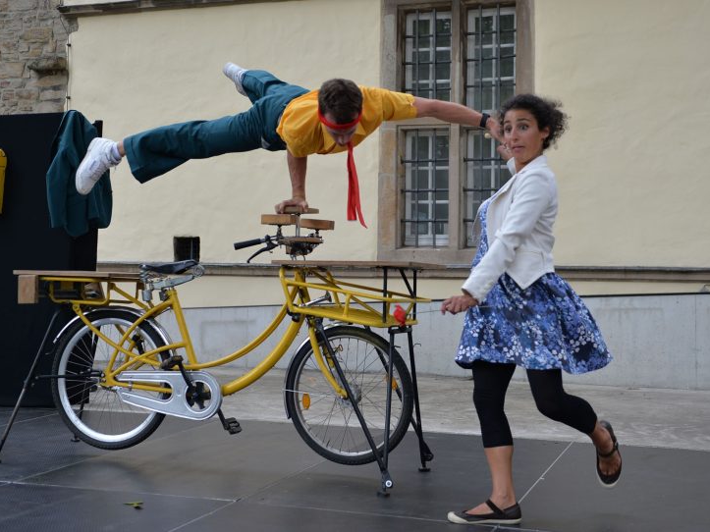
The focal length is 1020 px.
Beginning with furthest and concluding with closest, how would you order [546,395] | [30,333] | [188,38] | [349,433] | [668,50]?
[188,38] > [668,50] > [30,333] > [349,433] > [546,395]

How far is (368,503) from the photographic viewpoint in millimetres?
4750

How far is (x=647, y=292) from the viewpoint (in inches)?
384

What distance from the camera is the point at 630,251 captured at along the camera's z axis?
986 cm

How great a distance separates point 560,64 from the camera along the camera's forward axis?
33.3 ft

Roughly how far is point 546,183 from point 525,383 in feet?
19.9

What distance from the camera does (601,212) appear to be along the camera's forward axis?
32.8ft

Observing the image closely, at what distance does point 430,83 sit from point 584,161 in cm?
190

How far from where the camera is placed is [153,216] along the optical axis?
11.7 meters

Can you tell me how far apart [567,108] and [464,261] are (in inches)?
73.2

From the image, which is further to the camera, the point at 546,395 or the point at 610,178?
the point at 610,178

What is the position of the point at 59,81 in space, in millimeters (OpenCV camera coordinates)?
(-3494, -2176, 12079)

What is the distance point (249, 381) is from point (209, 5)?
698 cm

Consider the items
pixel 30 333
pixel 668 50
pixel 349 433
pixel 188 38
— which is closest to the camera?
pixel 349 433

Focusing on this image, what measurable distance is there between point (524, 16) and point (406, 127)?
1.68 metres

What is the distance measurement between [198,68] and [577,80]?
4.23m

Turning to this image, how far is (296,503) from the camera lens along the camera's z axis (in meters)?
4.76

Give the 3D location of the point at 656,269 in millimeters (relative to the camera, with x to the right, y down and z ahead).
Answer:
(2877, 33, 9701)

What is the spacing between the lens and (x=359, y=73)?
10.8 metres

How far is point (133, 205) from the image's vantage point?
1174 cm

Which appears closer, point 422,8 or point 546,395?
point 546,395

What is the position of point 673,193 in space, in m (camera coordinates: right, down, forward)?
(3.06, -0.69, 9.77)

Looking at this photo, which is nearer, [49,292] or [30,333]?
[49,292]
